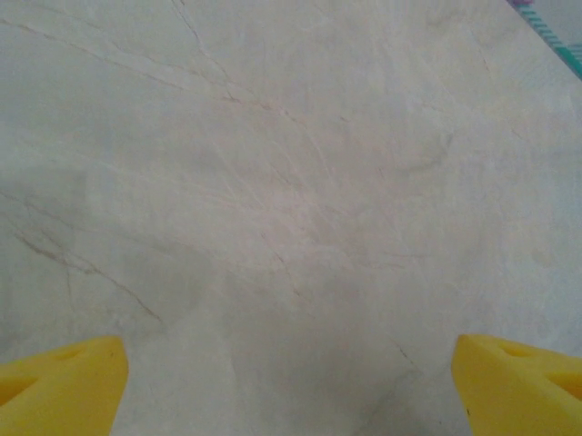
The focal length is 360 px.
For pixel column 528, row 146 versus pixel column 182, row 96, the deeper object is pixel column 528, row 146.
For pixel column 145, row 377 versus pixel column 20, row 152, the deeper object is pixel column 145, row 377.
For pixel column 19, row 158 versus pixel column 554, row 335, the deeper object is pixel column 554, row 335.
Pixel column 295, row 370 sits sixteen centimetres from the camera.
